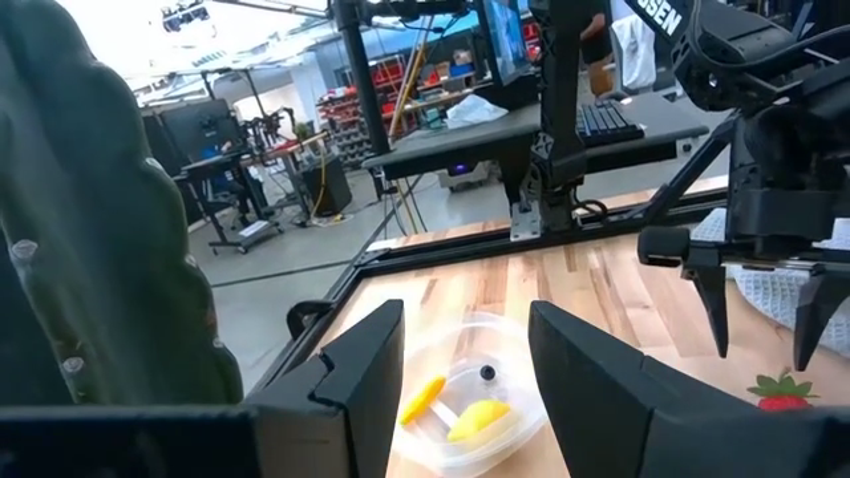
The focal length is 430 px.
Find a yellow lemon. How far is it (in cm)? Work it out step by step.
Pixel: (485, 410)
Edge pixels: (448, 435), (499, 402)
Apparent span = sqrt((499 - 448)^2 + (435 - 402)^2) = 61 px
Real span: about 5.1 cm
Distance from the camera = focal length * real span / apparent span = 430 * 5.1 / 61 = 36.0 cm
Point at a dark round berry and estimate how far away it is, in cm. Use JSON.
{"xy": [488, 372], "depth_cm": 45.1}
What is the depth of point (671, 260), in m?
0.38
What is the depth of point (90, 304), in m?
0.13
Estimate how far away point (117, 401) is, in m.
0.14
